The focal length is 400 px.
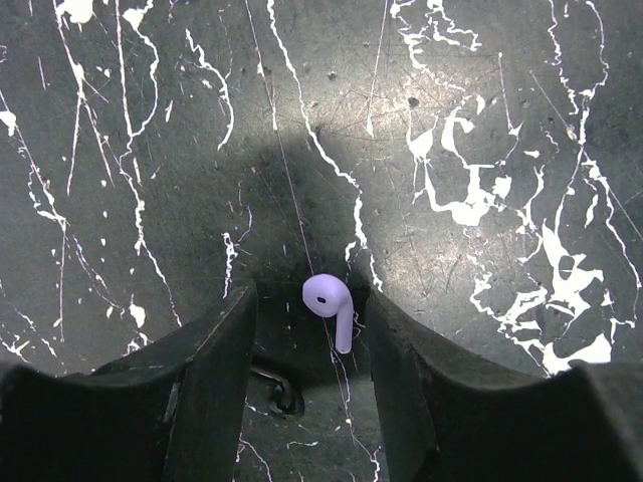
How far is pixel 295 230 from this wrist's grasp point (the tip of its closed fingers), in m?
0.024

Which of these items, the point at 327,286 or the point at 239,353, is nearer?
the point at 239,353

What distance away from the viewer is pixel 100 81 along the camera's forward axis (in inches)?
5.29

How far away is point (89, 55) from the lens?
13.3cm

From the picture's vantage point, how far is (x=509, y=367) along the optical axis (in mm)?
158

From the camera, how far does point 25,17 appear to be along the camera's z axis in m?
0.130

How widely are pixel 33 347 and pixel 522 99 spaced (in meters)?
0.207

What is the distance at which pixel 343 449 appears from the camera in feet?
0.543

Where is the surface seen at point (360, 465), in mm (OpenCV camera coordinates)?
(20, 95, 167)

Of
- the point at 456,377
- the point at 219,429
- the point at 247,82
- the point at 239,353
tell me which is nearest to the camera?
the point at 456,377

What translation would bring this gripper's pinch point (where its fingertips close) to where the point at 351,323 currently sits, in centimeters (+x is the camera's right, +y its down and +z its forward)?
(1.6, 1.2, 0.3)

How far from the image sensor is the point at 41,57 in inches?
5.21

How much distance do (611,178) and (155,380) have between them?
16.3 cm

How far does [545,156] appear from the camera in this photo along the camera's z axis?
0.141 m

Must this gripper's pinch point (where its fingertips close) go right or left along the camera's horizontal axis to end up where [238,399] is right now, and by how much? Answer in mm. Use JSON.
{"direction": "left", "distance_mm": 20}

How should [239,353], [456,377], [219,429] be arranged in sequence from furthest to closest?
[239,353] → [219,429] → [456,377]

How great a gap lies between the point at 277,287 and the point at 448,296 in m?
0.066

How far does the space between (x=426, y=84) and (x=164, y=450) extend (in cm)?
13.1

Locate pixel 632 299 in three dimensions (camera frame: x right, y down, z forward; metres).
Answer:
(0.125, 0.022, 0.153)

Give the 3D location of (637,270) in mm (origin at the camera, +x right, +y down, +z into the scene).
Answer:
(125, 10, 150)

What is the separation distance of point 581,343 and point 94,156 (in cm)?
20.0

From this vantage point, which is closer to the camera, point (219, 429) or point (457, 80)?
point (219, 429)

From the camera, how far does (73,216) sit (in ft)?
0.472

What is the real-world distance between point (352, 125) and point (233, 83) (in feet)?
0.142

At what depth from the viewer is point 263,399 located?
0.160 meters

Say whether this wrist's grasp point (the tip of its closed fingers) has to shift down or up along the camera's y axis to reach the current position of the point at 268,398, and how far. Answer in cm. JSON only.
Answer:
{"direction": "down", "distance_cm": 4.4}
